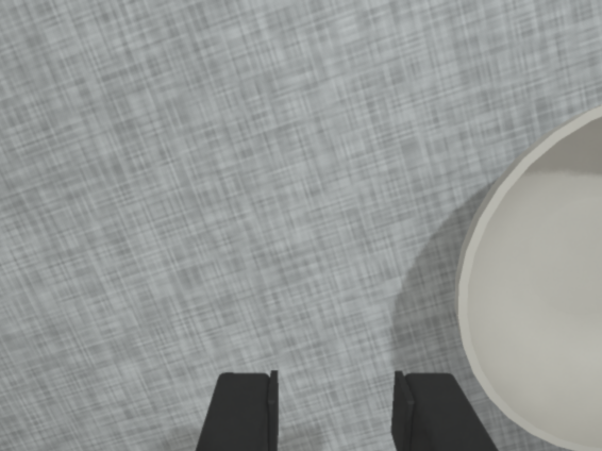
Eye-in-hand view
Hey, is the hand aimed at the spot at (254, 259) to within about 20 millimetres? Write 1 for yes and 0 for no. 0
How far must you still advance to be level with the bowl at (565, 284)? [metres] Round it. 0.08 metres
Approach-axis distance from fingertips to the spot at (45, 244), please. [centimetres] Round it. 9 centimetres
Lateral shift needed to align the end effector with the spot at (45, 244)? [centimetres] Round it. 11 centimetres left
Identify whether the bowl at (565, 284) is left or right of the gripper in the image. right
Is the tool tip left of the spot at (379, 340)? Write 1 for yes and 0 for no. 1
